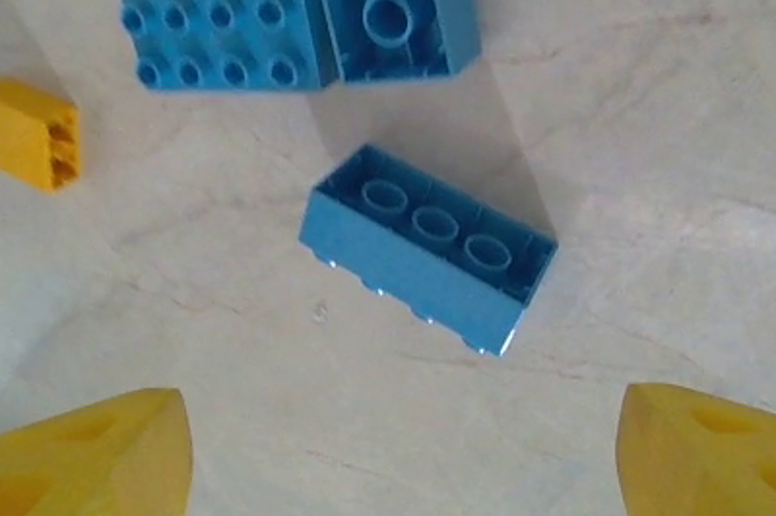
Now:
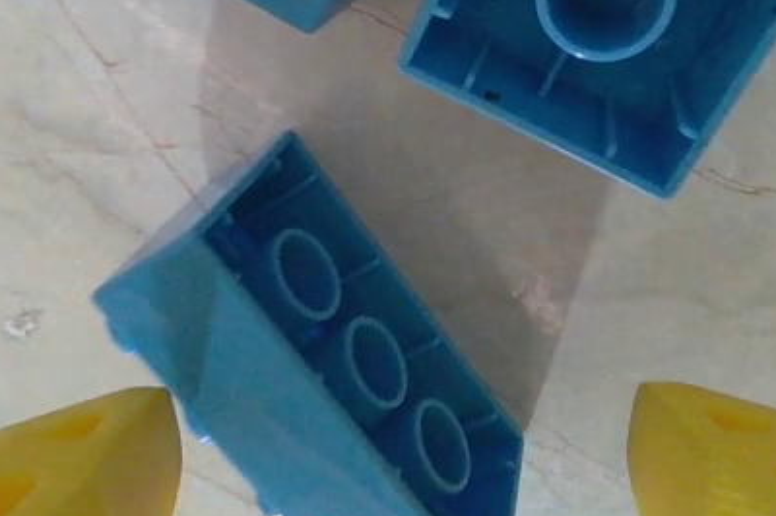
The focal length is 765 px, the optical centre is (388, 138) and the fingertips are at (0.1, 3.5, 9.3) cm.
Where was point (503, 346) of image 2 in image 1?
[513, 196]
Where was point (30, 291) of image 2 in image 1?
[315, 291]
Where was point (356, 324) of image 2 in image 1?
[418, 210]
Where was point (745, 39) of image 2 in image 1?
[436, 4]
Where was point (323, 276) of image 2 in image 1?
[393, 194]
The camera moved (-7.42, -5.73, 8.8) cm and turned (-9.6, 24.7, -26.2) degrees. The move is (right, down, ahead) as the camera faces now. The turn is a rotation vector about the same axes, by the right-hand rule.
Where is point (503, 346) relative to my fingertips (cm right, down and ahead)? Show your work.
In image 1: (513, 196)
Lens distortion: small
With the camera's turn undone = (513, 196) rotated by (9.6, -24.7, 26.2) degrees = (178, 44)
Parallax in x = 178 - 503 = -325 px
Pixels from centre = 178 - 388 = -210 px
Depth = (focal length × move right - pixels from centre × move ahead) / parallax = (765 × (-7.42) - (-210) × 8.8) / (-325) = (-5676.3 - (-1848)) / (-325) = -3828.3 / (-325) = 11.8 cm
Right of the camera = (x - centre x) × depth / focal length = (503 - 388) × 11.8 / 765 = 1.8 cm
Down from the camera = (y - centre y) × depth / focal length = (346 - 138) × 11.8 / 765 = 3.2 cm
Offset = (right, down, depth) - fingertips = (1.8, 3.2, 11.8) - (0.1, 3.5, 9.3) = (1.7, -0.3, 2.5) cm
Between the fingers? no
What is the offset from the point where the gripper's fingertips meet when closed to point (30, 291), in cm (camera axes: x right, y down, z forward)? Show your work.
In image 1: (315, 291)
Lens distortion: small
With the camera's turn undone = (315, 291) rotated by (9.6, -24.7, 26.2) degrees = (-83, 40)
Parallax in y = 40 - 291 = -251 px
Pixels from centre = 40 - 138 = -98 px
Depth = (focal length × move down - pixels from centre × move ahead) / parallax = (765 × (-5.73) - (-98) × 8.8) / (-251) = (-4383.45 - (-862.4)) / (-251) = -3521.05 / (-251) = 14.0 cm
Right of the camera = (x - centre x) × depth / focal length = (30 - 388) × 14.0 / 765 = -6.6 cm
Down from the camera = (y - centre y) × depth / focal length = (291 - 138) × 14.0 / 765 = 2.8 cm
Offset = (right, down, depth) - fingertips = (-6.6, 2.8, 14.0) - (0.1, 3.5, 9.3) = (-6.7, -0.7, 4.7) cm
Between the fingers? no
